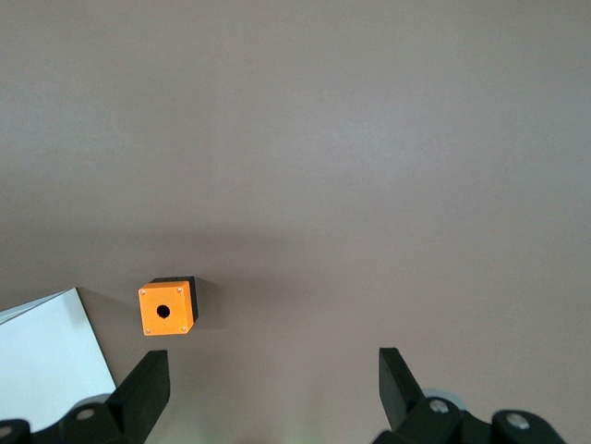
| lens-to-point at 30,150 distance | 597 millimetres |
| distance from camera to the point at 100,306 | 631 millimetres |
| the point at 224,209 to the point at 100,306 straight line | 286 millimetres |
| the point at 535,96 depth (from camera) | 576 millimetres |
